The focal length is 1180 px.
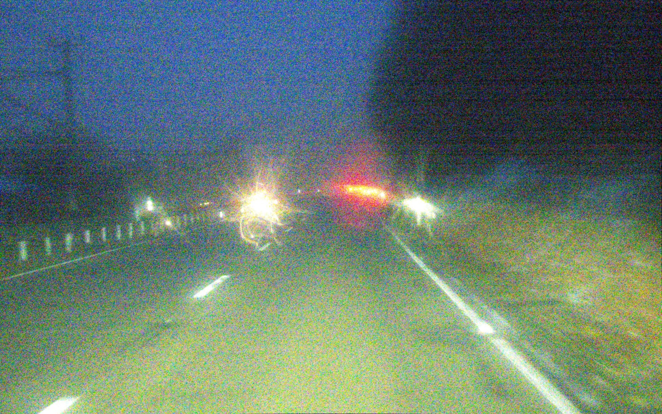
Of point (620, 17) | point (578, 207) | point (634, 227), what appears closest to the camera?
point (634, 227)

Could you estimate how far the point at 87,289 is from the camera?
17288mm

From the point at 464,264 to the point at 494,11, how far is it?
1098 inches

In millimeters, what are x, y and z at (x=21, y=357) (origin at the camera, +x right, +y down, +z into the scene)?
(-2787, 1391, 10718)

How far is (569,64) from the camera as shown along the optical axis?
32.1m

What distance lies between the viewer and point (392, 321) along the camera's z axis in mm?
13670

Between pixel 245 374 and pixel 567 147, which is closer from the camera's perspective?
pixel 245 374

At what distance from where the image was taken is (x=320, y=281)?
19.0m

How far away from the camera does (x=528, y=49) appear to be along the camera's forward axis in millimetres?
47197

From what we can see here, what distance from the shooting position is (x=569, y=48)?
3208 cm

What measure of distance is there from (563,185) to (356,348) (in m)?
15.8

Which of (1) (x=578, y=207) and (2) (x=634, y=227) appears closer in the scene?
(2) (x=634, y=227)

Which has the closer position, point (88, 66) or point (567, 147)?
point (567, 147)

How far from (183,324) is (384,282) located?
20.8 ft

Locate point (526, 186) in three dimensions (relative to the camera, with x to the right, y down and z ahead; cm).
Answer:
(534, -44, 3186)

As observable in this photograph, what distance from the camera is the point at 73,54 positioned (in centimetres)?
3881

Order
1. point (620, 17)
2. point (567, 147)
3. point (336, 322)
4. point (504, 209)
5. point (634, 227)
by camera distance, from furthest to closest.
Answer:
point (567, 147) > point (504, 209) > point (620, 17) > point (634, 227) > point (336, 322)

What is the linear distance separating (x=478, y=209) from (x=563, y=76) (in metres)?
4.81

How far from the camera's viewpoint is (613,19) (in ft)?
82.6

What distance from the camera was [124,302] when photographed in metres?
15.4

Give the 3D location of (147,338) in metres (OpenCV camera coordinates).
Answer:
(-1.80, 1.34, 11.74)

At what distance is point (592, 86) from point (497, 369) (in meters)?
20.0

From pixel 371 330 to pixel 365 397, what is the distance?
3980mm
